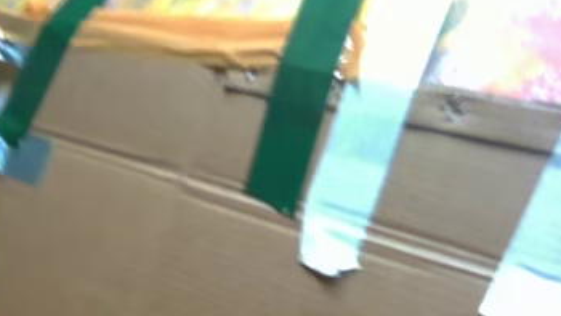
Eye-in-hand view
**Question:** camera to the spot at pixel (31, 93) distance pls
**Answer:** 49 centimeters

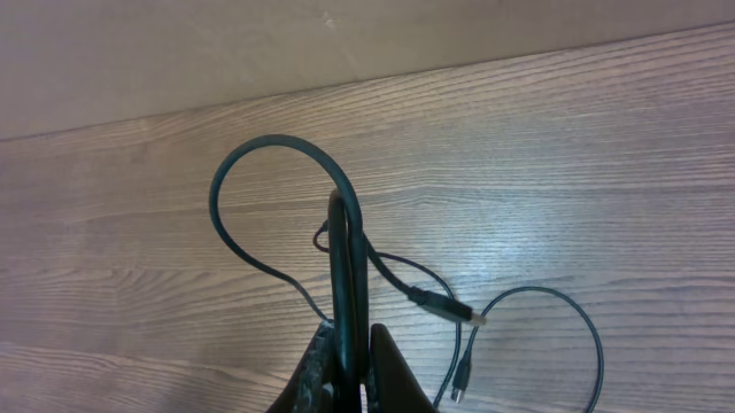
**Question:** camera to the spot at pixel (386, 280) distance pls
**Answer:** 43 centimeters

